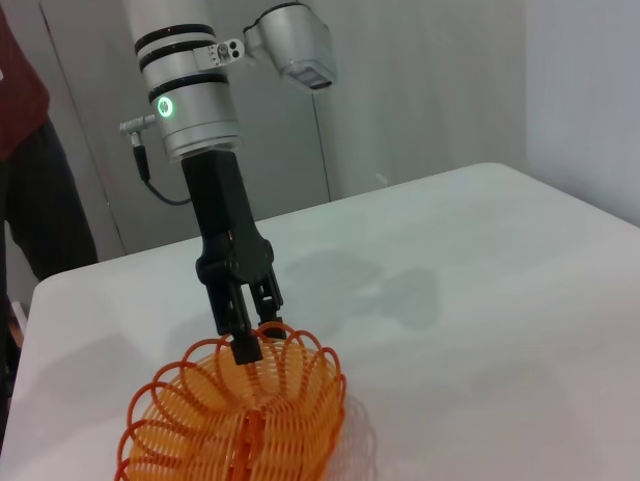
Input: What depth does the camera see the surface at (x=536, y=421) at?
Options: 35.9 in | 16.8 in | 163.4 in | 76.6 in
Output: 16.8 in
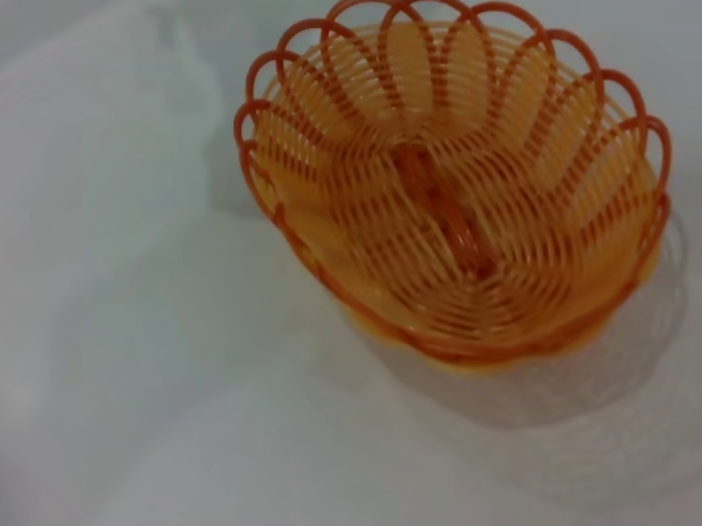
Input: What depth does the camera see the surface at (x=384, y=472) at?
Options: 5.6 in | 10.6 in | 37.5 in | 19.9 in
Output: 10.6 in
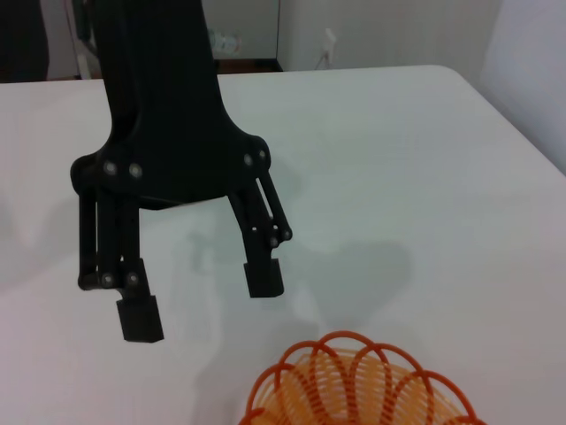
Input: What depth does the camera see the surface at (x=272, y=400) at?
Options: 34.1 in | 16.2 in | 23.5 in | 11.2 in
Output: 11.2 in
